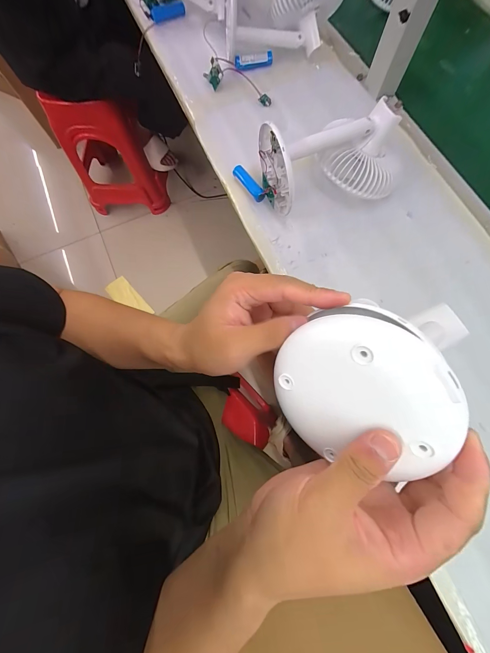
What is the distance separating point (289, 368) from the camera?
180mm

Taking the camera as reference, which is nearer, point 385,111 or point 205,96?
point 385,111

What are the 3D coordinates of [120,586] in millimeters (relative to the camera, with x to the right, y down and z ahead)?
(-92, 192, 198)

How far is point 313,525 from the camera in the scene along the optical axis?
14.0 centimetres

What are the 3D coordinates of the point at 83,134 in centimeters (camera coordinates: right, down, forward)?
(-63.0, -75.1, 104.8)

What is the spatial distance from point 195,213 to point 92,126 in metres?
0.53

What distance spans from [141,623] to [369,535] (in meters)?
0.21

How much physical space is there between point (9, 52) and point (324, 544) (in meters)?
1.34

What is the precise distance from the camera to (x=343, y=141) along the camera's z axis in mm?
343

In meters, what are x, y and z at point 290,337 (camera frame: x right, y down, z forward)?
(0.031, 0.008, 0.180)

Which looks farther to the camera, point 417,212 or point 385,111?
point 417,212

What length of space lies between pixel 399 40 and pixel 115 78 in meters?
0.83

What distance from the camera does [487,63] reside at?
0.53 metres

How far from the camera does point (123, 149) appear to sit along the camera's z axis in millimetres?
1089

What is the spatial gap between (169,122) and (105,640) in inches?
49.09

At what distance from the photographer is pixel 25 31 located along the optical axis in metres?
0.70

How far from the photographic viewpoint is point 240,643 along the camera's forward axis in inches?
7.07

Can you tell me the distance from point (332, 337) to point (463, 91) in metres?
0.70

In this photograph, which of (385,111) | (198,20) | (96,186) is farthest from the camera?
(96,186)

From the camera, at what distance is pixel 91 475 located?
0.660ft

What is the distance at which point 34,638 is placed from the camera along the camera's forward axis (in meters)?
0.14

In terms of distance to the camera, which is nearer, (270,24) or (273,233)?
(273,233)

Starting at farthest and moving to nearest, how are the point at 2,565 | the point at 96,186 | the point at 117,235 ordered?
1. the point at 117,235
2. the point at 96,186
3. the point at 2,565
